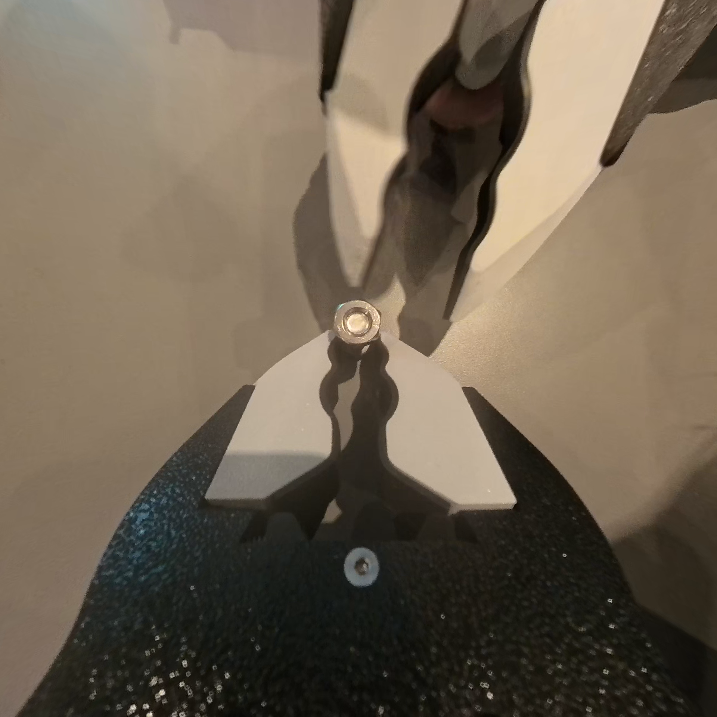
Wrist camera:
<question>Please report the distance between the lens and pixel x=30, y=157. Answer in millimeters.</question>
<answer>~165 mm.</answer>
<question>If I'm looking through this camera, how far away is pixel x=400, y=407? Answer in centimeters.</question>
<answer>~8.7 cm.</answer>
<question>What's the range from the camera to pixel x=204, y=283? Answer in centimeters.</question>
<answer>~15.4 cm.</answer>
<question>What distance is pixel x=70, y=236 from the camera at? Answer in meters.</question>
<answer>~0.158 m.</answer>
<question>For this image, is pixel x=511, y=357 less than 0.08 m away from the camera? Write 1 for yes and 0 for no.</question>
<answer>0</answer>
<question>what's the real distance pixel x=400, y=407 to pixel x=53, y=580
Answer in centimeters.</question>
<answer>~17.5 cm.</answer>
